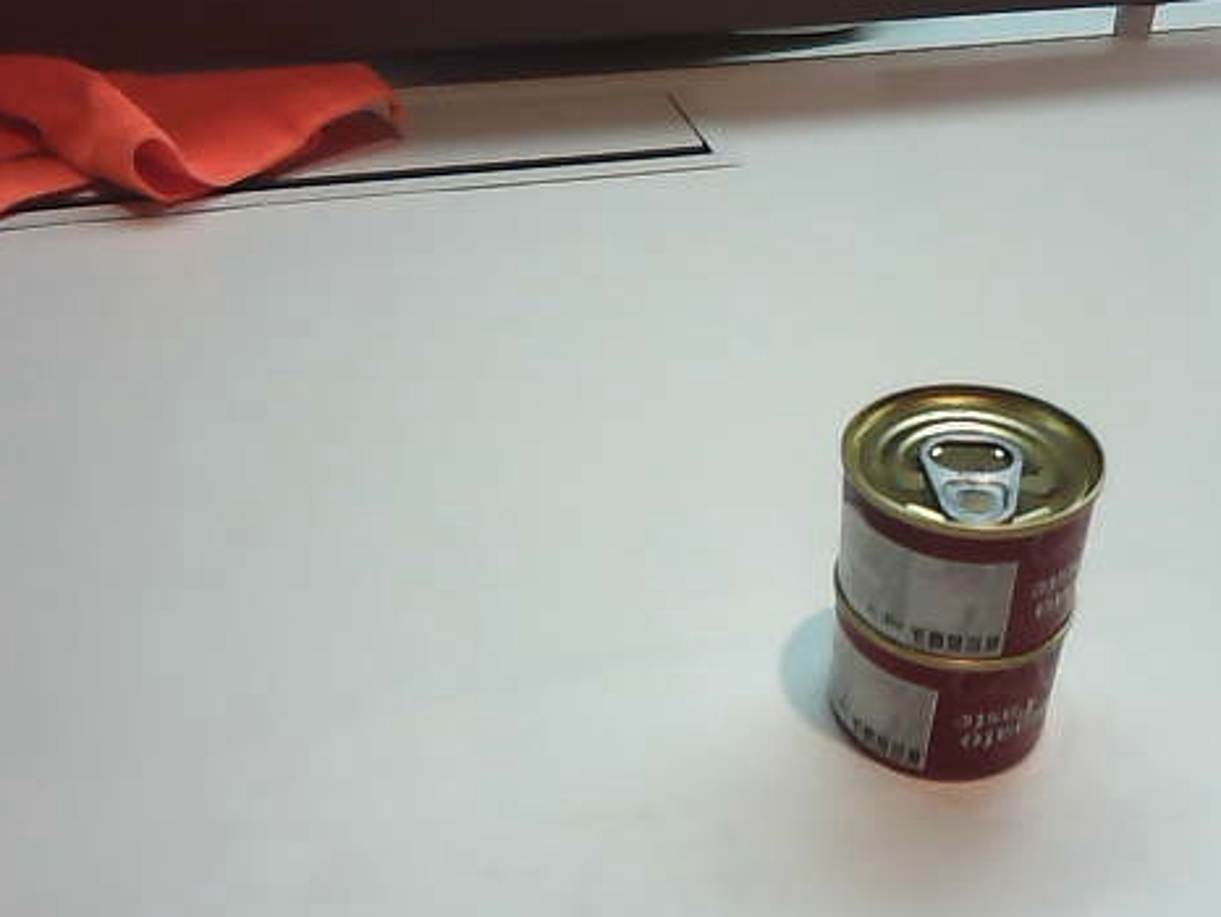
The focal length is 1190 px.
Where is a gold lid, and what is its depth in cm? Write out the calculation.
Pixel: (976, 462)
Edge pixels: (845, 461), (1101, 461)
Span in pixels = 1101 - 845 = 256 px
True span ≈ 5.1 cm
Distance = focal length × true span / span in pixels = 1190 × 5.1 / 256 = 23.7 cm
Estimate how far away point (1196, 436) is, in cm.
39.4
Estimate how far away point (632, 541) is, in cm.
34.5
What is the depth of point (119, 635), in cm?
31.0
